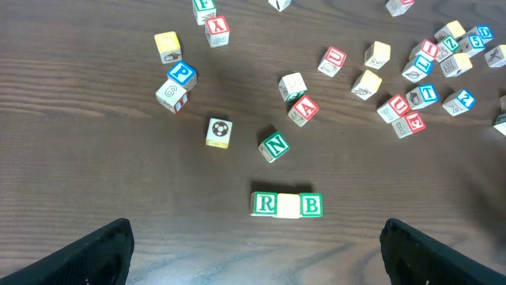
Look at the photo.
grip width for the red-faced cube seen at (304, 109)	3.8 centimeters.
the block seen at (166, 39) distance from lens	36.1 centimeters.
